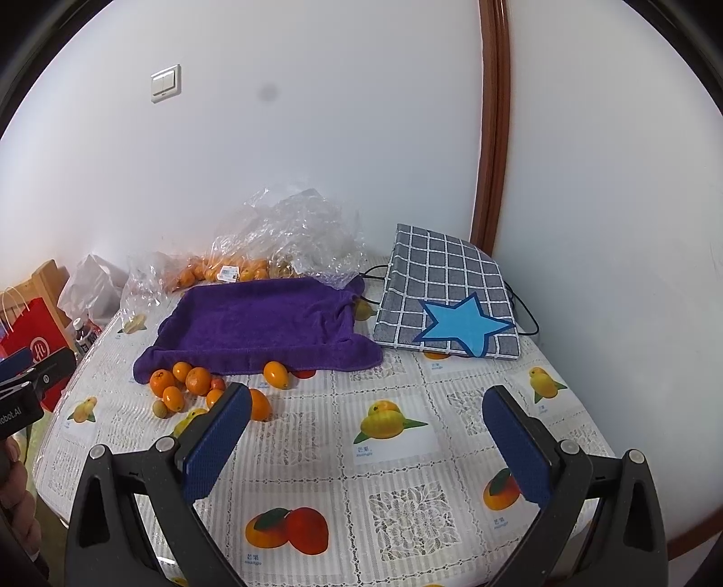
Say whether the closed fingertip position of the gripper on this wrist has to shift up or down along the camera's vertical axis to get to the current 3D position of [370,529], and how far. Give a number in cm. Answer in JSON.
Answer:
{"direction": "down", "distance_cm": 17.8}

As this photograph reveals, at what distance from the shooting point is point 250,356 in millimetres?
361

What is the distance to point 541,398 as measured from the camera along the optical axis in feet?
1.056

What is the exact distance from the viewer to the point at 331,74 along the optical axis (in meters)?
0.458

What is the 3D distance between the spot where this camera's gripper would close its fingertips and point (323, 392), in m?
0.240

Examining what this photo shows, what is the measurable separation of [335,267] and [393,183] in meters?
0.278

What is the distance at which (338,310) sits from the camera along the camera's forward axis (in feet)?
1.524

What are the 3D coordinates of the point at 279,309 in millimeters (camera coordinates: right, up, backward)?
(-164, -4, -500)

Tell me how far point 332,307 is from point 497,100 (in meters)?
0.630

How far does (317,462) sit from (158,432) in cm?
22.2

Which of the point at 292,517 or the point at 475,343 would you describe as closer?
the point at 292,517

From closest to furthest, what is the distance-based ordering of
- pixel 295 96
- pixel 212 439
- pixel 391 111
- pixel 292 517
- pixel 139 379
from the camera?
pixel 212 439 → pixel 292 517 → pixel 139 379 → pixel 295 96 → pixel 391 111

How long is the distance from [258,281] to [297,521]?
439 mm

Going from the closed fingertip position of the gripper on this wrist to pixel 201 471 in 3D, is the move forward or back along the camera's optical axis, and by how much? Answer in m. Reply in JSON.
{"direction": "back", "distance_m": 0.068}

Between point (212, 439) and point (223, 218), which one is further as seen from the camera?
point (223, 218)

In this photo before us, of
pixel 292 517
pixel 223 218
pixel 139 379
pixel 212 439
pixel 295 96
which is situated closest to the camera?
pixel 212 439

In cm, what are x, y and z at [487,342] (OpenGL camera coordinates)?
(18.4, -5.4, -39.6)

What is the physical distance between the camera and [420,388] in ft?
1.168

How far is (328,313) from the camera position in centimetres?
48.5

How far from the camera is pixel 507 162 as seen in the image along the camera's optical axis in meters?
0.557

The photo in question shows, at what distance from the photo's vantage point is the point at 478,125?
555mm

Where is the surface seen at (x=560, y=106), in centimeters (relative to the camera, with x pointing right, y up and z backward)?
(37.8, 39.4, -33.5)

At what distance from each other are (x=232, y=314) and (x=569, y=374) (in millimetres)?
672

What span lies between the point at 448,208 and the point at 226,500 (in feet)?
2.477

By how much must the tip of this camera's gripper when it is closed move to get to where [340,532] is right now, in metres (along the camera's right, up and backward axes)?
(-0.027, -0.180, -0.071)

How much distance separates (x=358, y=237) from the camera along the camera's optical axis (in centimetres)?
51.0

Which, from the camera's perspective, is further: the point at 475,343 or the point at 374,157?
the point at 374,157
